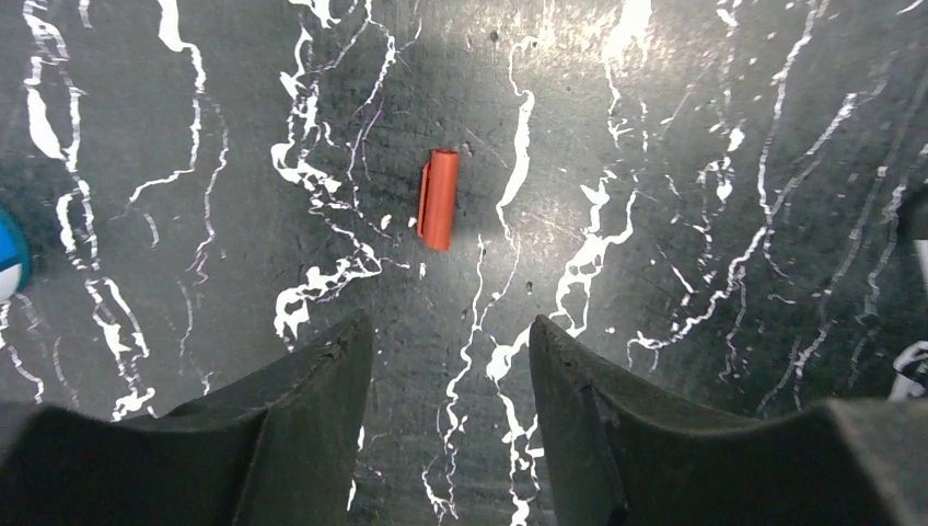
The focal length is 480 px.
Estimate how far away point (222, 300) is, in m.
0.225
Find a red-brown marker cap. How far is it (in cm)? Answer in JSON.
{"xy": [439, 172], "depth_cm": 19.5}
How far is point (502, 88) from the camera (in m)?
0.190
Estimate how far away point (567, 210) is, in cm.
21.0
